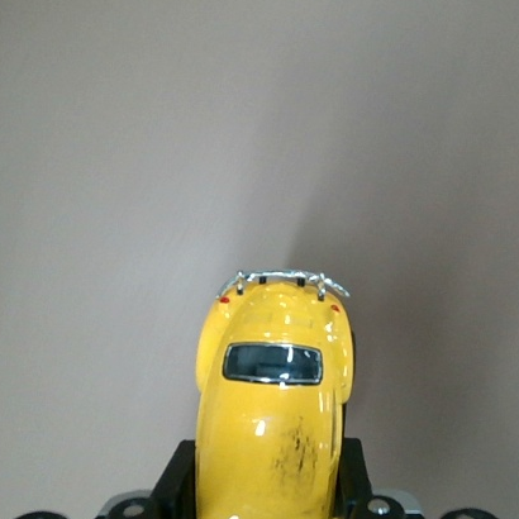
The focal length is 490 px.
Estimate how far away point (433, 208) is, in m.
0.293
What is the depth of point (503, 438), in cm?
30.5
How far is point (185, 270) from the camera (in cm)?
28.8
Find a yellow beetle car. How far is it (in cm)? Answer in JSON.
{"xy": [276, 343], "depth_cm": 14.4}
